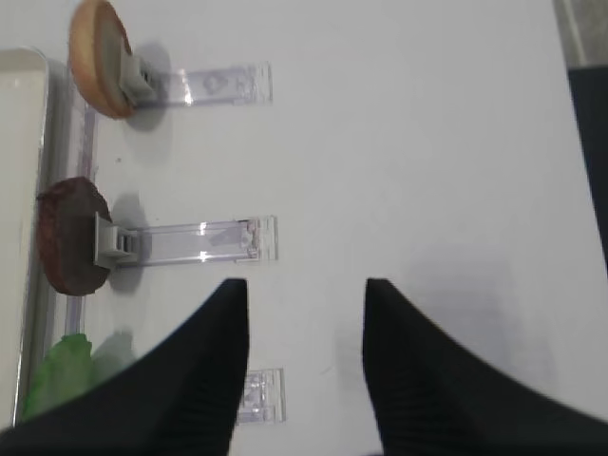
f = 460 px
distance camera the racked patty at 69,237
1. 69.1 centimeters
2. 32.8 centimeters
2
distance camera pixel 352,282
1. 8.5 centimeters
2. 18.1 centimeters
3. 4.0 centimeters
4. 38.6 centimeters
4
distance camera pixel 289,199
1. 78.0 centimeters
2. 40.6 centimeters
2
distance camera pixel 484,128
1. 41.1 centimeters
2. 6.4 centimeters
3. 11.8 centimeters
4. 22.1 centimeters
1
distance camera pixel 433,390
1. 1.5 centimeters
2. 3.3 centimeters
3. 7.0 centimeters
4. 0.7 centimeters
3
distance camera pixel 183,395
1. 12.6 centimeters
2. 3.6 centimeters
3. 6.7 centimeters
3
